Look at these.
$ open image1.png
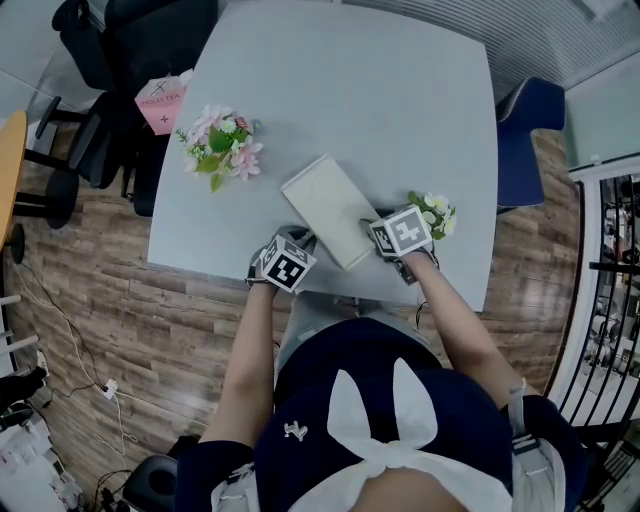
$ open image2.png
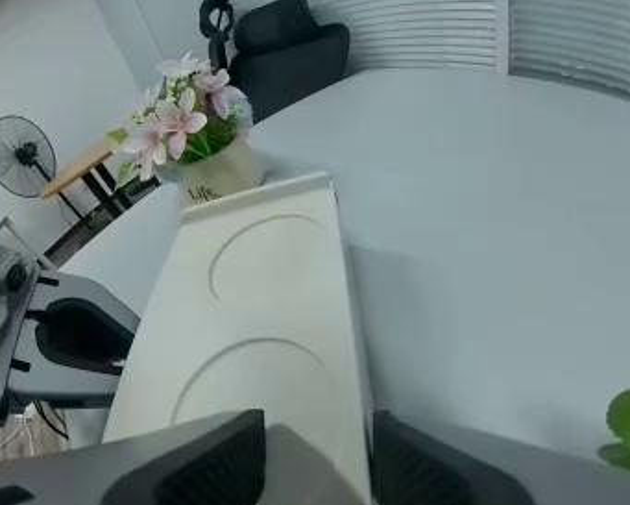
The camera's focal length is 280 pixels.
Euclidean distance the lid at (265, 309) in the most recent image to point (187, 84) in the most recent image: 276 mm
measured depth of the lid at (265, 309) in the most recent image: 145 mm
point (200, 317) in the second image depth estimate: 154 mm
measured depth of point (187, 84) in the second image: 271 mm
